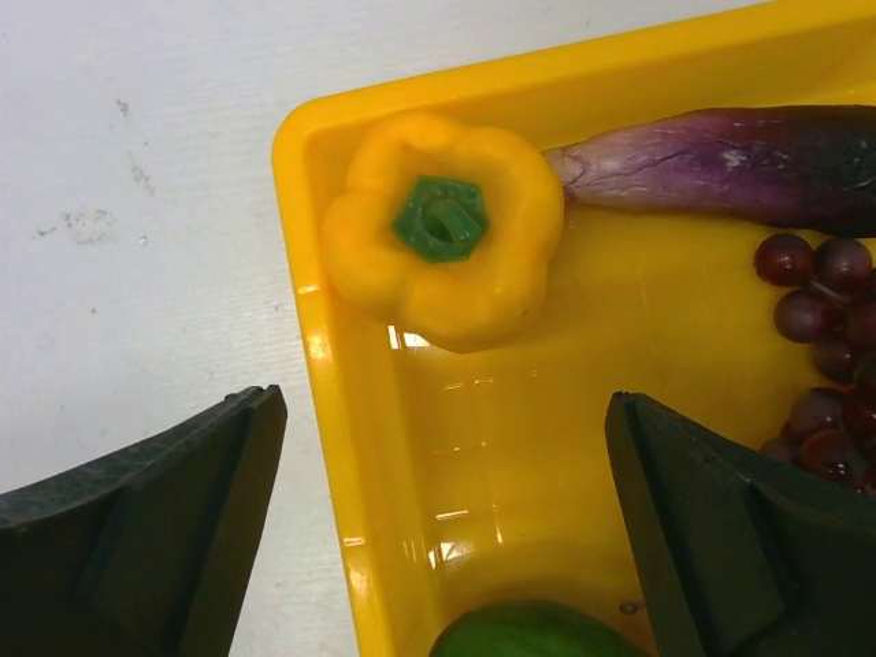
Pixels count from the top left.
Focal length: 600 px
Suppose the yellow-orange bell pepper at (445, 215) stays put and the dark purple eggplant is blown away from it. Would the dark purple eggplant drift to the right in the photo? yes
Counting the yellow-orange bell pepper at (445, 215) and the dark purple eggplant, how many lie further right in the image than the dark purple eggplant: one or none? none
